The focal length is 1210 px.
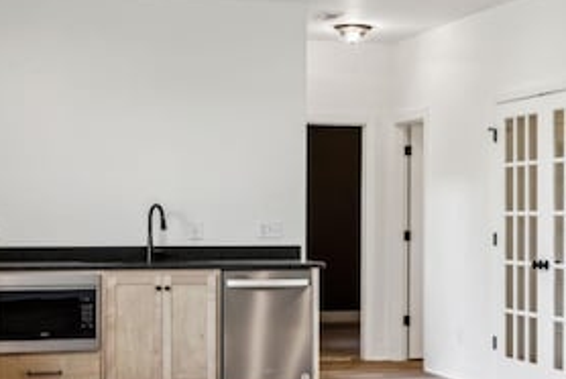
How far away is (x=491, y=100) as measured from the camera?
8.16 metres

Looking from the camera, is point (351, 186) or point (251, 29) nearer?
point (251, 29)

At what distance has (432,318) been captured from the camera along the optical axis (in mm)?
9119

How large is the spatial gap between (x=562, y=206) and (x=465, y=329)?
1585 millimetres

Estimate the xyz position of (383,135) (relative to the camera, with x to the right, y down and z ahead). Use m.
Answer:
(0.81, -0.43, 9.70)

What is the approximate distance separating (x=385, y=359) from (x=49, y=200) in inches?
128

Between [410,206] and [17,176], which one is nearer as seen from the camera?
[17,176]

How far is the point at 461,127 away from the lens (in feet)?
28.2

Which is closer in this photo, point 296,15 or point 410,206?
point 296,15

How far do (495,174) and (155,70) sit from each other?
2.38 m

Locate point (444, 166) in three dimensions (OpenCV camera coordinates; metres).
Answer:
(1.20, -0.17, 8.90)

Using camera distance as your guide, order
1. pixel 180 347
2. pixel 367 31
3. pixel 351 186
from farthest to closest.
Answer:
1. pixel 351 186
2. pixel 367 31
3. pixel 180 347

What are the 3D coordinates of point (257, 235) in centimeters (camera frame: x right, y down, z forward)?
(-17, 31, 815)

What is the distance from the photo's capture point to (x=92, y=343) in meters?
7.31

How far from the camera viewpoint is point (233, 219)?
8.11m

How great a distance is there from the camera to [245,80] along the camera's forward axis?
321 inches

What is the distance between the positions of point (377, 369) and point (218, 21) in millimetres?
2959

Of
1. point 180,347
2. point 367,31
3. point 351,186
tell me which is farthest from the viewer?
point 351,186

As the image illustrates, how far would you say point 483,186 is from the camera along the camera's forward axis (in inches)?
327

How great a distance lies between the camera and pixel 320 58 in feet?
31.4

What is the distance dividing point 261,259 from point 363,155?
6.49 ft

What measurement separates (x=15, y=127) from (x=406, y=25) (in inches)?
116

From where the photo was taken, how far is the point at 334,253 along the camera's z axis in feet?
42.2
